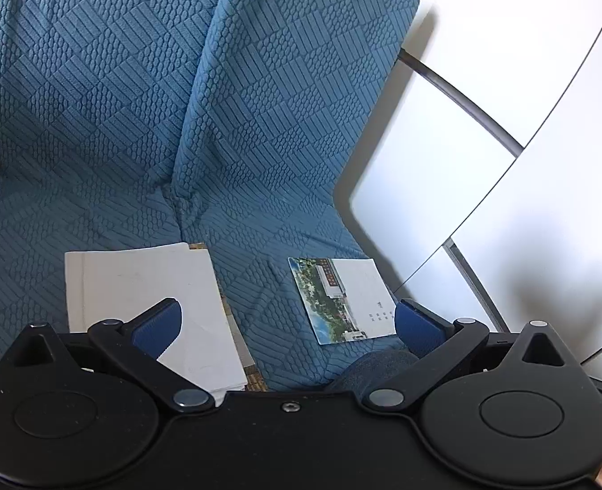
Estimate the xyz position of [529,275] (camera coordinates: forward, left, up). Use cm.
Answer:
(49.1, -40.5, -6.1)

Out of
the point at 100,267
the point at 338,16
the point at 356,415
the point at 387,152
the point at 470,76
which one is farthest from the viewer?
the point at 387,152

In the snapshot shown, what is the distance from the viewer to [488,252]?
0.559 m

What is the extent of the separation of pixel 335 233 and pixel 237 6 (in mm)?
467

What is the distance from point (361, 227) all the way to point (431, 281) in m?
0.233

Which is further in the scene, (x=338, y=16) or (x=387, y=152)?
(x=387, y=152)

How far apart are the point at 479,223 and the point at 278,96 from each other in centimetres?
43.4

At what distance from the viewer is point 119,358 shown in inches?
2.87

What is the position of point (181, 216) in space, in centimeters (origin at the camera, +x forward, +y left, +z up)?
(53.9, 20.2, 4.6)

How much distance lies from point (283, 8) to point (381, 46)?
0.689 ft

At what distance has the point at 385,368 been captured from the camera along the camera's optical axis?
0.438m

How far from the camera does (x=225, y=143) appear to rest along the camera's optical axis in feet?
1.781

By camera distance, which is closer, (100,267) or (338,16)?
(100,267)

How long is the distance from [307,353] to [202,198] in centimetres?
32.8

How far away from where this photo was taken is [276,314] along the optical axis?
1.616 ft

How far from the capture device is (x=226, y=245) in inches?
21.42

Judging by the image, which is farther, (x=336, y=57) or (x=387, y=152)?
(x=387, y=152)

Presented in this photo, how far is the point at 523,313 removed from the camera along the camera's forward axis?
501mm

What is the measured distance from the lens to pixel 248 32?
42.0cm

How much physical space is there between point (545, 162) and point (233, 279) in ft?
1.830

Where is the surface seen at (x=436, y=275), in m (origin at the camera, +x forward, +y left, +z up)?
(0.661, -0.283, -0.066)

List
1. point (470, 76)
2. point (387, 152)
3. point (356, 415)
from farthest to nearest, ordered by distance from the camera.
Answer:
point (387, 152), point (470, 76), point (356, 415)

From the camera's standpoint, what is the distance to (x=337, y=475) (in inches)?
1.73
